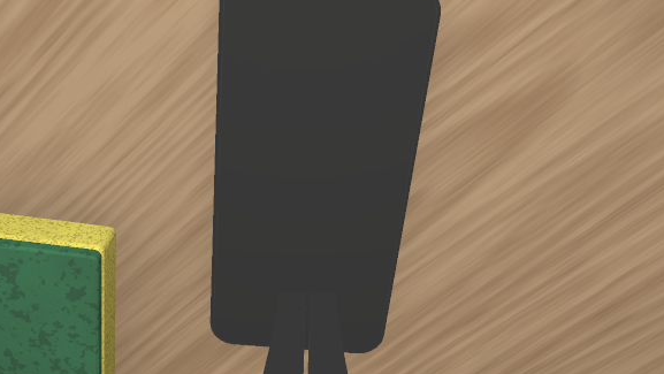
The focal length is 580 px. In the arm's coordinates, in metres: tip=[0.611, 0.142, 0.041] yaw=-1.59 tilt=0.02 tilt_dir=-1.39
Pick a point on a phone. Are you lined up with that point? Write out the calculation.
Phone: at (314, 144)
Going straight down, the gripper lands at: (306, 185)
Offset right in the picture ≈ 0.003 m
Offset up in the picture ≈ 0.017 m
Picture right, in the arm's axes = (cos(yaw), sin(yaw)) = (cos(-1.59), sin(-1.59)) = (-0.019, -1.000)
Picture up, in the arm's axes = (-sin(yaw), cos(yaw)) = (1.000, -0.019)
Move = offset right × picture right + offset up × picture up = 0.003 × (-0.019, -1.000) + 0.017 × (1.000, -0.019) = (0.017, -0.003) m
Goal = tip + move = (0.611, 0.142) + (0.017, -0.003) = (0.628, 0.139) m
Length of the move = √(0.017² + (-0.003)²) = 0.017 m
Lined up (within 0.02 m)? 0.017 < 0.02, so yes
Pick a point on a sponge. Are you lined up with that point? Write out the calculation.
Sponge: at (33, 318)
Going straight down, the gripper lands at: (306, 185)
Offset right in the picture ≈ -0.107 m
Offset up in the picture ≈ -0.053 m
Picture right, in the arm's axes = (cos(yaw), sin(yaw)) = (cos(-1.59), sin(-1.59)) = (-0.019, -1.000)
Picture up, in the arm's axes = (-sin(yaw), cos(yaw)) = (1.000, -0.019)
Move = offset right × picture right + offset up × picture up = -0.107 × (-0.019, -1.000) + (-0.053) × (1.000, -0.019) = (-0.051, 0.108) m
Goal = tip + move = (0.611, 0.142) + (-0.051, 0.108) = (0.560, 0.250) m
Length of the move = √((-0.051)² + 0.108²) = 0.119 m
Lined up (within 0.02 m)? 0.119 ≥ 0.02, so no
